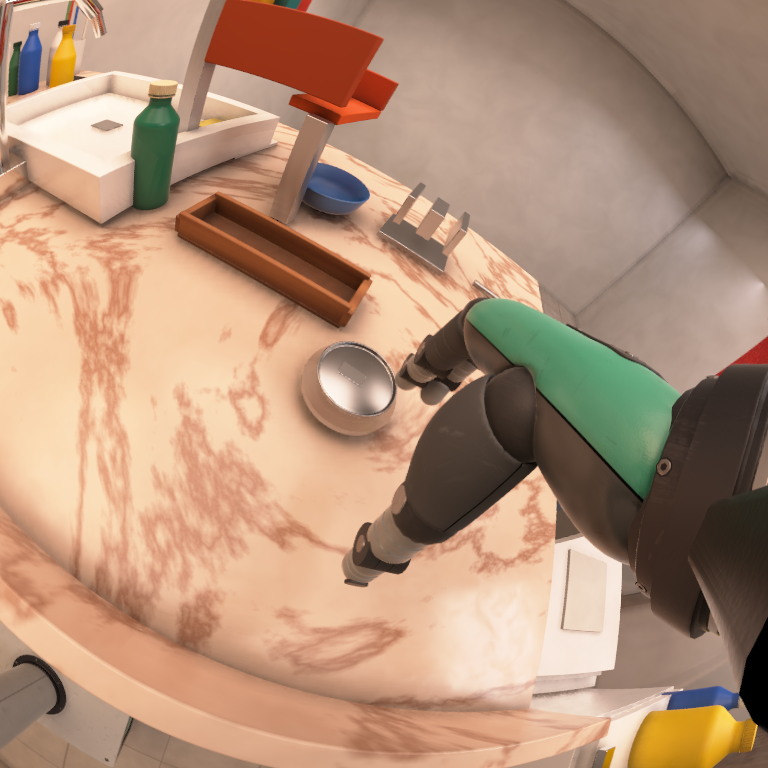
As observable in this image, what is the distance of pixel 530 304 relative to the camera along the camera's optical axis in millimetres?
634

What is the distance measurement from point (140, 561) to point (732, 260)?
3.442m

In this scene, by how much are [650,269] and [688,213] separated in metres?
0.821

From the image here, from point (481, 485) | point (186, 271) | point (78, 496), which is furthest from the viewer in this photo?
point (186, 271)

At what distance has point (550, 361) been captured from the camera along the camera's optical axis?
8.6cm

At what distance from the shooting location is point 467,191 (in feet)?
9.345

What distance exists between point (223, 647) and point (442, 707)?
188 millimetres

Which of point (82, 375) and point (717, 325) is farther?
point (717, 325)

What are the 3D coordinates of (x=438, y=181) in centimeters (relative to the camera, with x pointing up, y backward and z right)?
(199.9, -285.5, 53.8)

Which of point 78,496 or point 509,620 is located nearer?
point 78,496

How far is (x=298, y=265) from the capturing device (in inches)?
14.05

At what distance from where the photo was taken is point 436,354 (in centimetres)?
18.8

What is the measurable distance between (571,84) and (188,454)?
138.84 inches

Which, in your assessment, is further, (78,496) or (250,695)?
(78,496)

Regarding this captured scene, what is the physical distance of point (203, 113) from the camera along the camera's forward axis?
42.8 cm

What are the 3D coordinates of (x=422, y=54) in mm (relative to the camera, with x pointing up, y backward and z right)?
(2918, -1919, 341)

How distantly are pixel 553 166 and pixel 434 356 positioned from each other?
3352 millimetres

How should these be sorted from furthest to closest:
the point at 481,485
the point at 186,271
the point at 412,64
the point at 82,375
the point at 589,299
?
the point at 589,299 > the point at 412,64 > the point at 186,271 > the point at 82,375 > the point at 481,485

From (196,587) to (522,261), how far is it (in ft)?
12.251

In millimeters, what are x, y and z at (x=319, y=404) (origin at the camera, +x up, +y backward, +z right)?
(-16, -263, -51)

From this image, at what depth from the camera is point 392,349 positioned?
14.53 inches

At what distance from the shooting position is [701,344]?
167.3 centimetres

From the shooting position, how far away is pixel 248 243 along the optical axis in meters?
0.339
